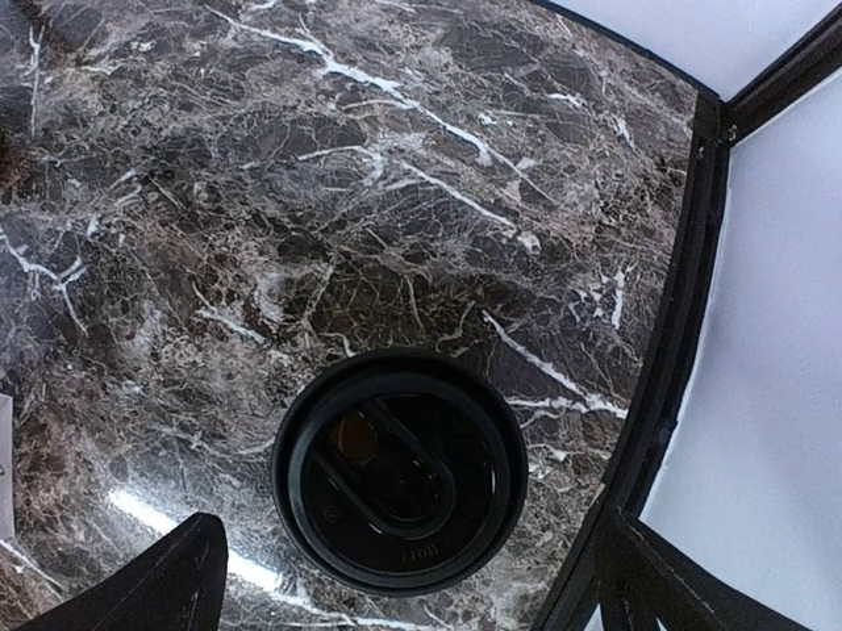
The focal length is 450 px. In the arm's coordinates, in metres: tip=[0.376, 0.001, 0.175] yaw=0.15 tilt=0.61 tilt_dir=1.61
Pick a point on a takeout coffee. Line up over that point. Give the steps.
Takeout coffee: at (401, 480)
Spot straight below the gripper: (400, 501)
Gap right in the picture ≈ 0.000 m
Gap up in the picture ≈ 0.007 m
Picture right, in the arm's axes = (cos(yaw), sin(yaw)) = (cos(0.15), sin(0.15)) = (0.989, 0.149)
Picture up, in the arm's axes = (-sin(yaw), cos(yaw)) = (-0.149, 0.989)
Move = gap right × picture right + gap up × picture up = 0.000 × (0.989, 0.149) + 0.007 × (-0.149, 0.989) = (-0.001, 0.007) m
New position = tip + move = (0.376, 0.001) + (-0.001, 0.007) = (0.375, 0.008) m
Distance to move = √((-0.001)² + 0.007²) = 0.007 m
Lined up before moving (within 0.02 m)? 0.007 < 0.02, so yes
